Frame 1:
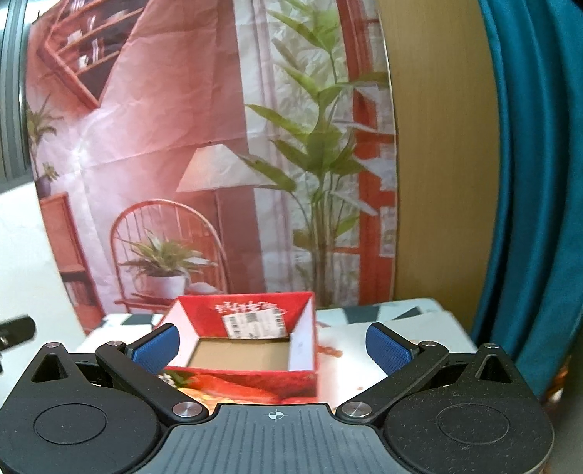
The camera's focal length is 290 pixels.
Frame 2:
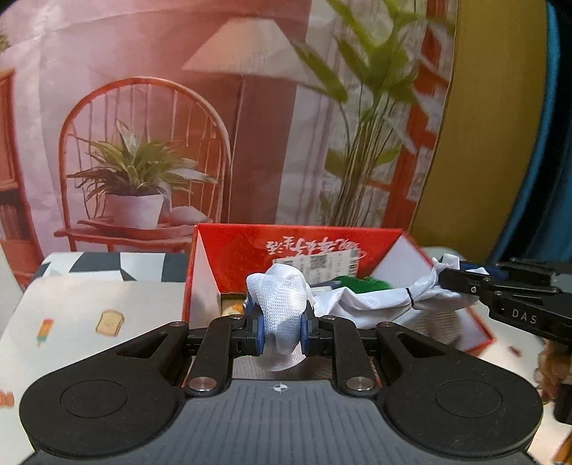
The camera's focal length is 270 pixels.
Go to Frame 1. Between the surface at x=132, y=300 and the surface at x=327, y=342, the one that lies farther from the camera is the surface at x=132, y=300.
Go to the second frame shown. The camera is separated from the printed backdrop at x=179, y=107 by 476 mm.
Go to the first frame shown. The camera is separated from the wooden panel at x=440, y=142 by 682 mm.
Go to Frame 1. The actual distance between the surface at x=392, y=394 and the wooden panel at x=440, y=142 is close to 789 mm.
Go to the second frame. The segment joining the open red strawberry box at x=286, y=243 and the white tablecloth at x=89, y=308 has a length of 318 mm.
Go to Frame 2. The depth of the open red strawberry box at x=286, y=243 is 367 mm.
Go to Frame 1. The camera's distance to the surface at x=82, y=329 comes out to 1019 mm.
